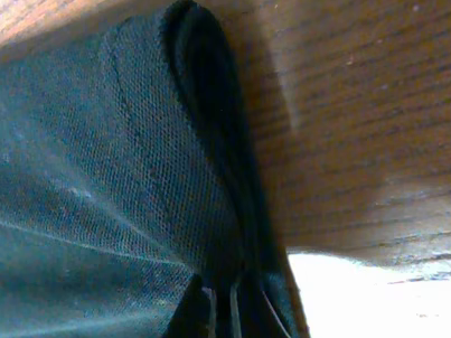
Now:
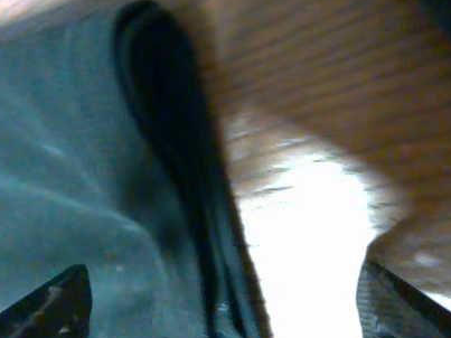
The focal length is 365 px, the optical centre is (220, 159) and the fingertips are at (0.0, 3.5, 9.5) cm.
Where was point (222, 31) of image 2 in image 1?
[277, 44]
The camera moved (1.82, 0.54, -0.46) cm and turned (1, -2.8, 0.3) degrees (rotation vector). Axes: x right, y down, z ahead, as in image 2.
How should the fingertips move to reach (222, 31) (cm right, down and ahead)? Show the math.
Match in image 1: (277, 44)
Lens distortion: small
With the camera's turn undone = (277, 44) rotated by (-1, 2.8, -0.3) degrees = (294, 50)
Parallax in x = 294 - 222 = 72 px
Pixels from centre = 294 - 220 = 74 px
Depth = (focal length · move right - pixels from centre · move ahead) / parallax = (365 · 1.82 - 74 · (-0.46)) / 72 = (664.3 - (-34.04)) / 72 = 698.34 / 72 = 9.7 cm
Right of the camera = (x - centre x) · depth / focal length = (222 - 220) · 9.7 / 365 = 0.1 cm
Down from the camera = (y - centre y) · depth / focal length = (31 - 159) · 9.7 / 365 = -3.4 cm
Offset = (right, down, depth) - fingertips = (0.1, -3.4, 9.7) - (0.0, 3.5, 9.5) = (0.1, -6.9, 0.2) cm
If I closed now, would that point be between the fingertips? no
